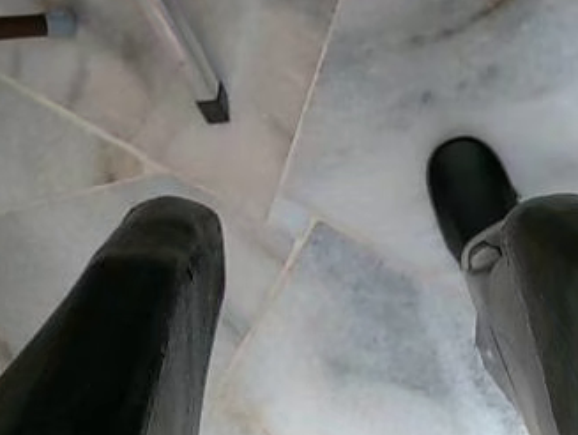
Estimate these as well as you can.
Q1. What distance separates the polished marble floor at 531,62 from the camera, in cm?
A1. 60.7 cm

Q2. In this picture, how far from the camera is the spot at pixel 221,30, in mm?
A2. 651 mm

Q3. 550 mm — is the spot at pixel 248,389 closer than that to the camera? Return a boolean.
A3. false

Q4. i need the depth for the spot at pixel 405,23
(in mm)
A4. 621 mm

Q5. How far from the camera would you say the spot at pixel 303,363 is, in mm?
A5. 684 mm

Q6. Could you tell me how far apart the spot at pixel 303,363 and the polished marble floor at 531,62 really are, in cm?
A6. 34.3 cm

